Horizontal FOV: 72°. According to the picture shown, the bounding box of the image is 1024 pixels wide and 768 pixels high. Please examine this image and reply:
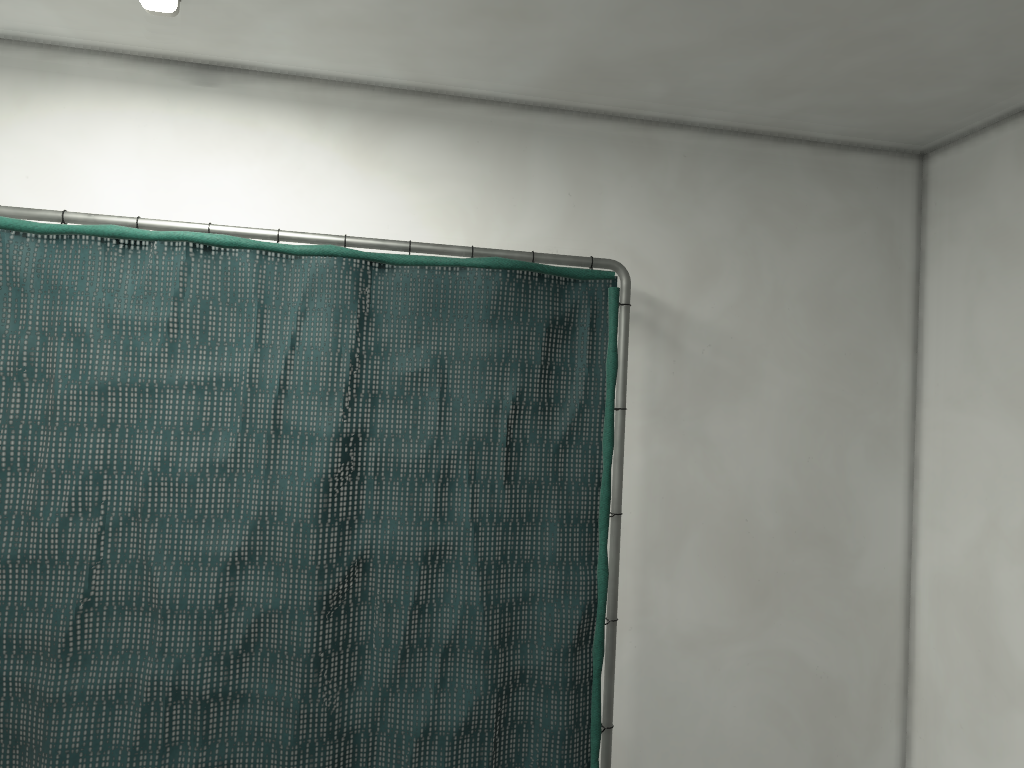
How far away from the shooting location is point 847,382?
215.7 cm

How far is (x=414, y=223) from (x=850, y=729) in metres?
1.971

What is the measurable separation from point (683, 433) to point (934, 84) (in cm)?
108.8

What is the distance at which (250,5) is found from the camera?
5.077 feet

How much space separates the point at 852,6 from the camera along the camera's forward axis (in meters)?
1.447

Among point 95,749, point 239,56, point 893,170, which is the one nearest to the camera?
point 95,749

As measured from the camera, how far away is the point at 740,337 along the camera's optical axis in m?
2.095

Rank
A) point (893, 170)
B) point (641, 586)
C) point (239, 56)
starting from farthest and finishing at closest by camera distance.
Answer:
1. point (893, 170)
2. point (641, 586)
3. point (239, 56)

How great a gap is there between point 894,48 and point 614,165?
72.9 cm

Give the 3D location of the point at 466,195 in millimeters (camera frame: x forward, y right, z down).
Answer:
(1953, -126, -520)

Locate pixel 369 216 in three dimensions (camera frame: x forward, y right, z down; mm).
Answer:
(1903, -383, -451)

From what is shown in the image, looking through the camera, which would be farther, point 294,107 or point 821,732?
point 821,732

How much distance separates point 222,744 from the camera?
1597mm

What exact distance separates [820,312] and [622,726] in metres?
1.348

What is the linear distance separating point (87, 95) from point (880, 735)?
285.6 centimetres

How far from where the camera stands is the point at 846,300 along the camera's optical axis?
7.096ft

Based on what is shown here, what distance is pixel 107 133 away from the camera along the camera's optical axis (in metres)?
1.787

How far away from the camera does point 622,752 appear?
78.77 inches

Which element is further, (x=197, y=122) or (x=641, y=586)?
(x=641, y=586)

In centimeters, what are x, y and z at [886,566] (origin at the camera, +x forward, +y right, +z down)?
(216.8, 114.8, 55.9)

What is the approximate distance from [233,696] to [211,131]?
1391 mm

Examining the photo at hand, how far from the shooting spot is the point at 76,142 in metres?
1.773
